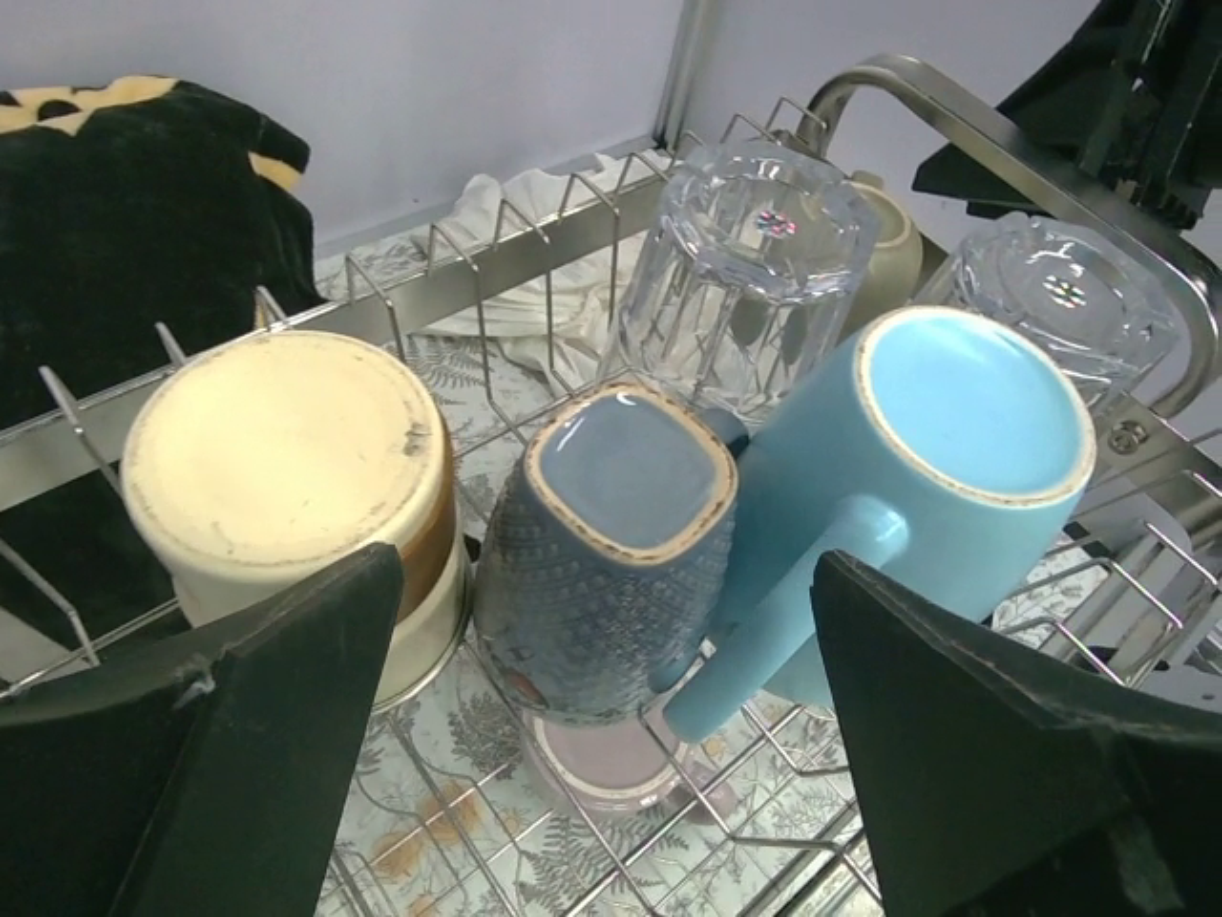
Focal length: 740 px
Q: Is the mug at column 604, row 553 narrow enough for the robot's fingers, which open to 0.086 m?
A) Yes
B) No
A: A)
Q: In the picture, would the light blue cup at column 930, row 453 be moved right or left to get to the mug?
A) left
B) right
A: A)
